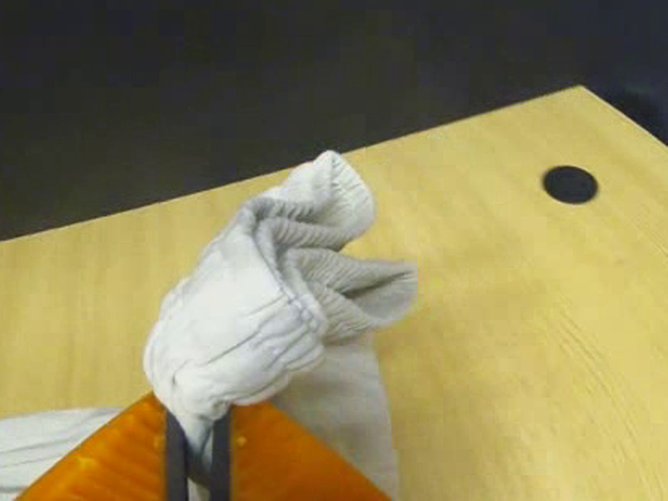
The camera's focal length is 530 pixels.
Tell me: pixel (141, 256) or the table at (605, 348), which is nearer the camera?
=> The table at (605, 348) is closer to the camera.
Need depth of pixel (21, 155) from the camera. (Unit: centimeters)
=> 32.9 cm.
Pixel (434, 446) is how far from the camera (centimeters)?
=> About 22.7 cm.
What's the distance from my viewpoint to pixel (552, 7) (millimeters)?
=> Its depth is about 394 mm.
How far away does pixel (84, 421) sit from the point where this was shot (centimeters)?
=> Estimated at 21.4 cm.
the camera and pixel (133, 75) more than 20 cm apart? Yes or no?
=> yes
